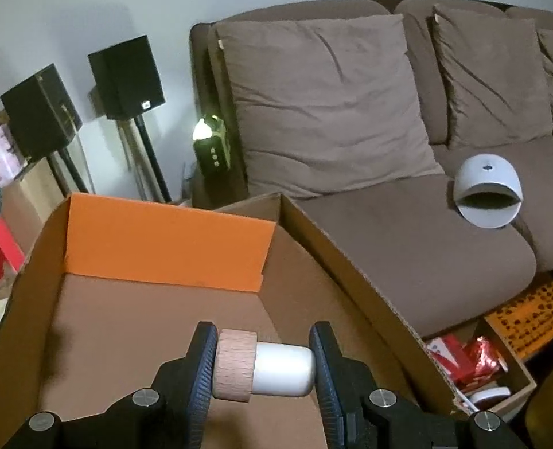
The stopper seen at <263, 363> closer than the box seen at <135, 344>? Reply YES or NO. YES.
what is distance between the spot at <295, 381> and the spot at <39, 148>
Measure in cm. 97.4 centimetres.
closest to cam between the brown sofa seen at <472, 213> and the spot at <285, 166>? The brown sofa seen at <472, 213>.
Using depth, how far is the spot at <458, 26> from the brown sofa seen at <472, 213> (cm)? 66.8 centimetres.
